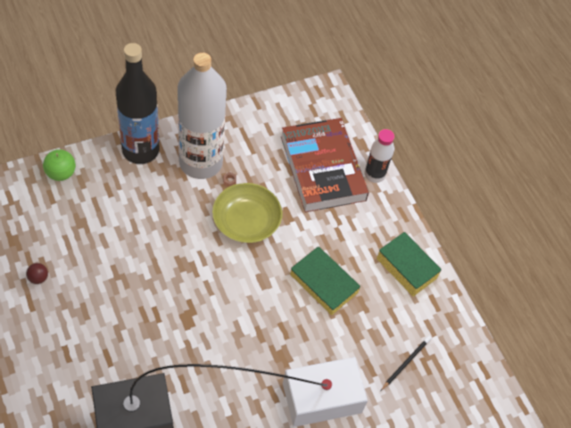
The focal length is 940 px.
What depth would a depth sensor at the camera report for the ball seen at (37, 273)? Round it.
1.7 m
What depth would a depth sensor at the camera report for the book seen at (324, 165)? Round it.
1.9 m
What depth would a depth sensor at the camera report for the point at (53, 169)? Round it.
1.8 m
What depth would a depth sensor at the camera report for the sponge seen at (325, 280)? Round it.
1.8 m
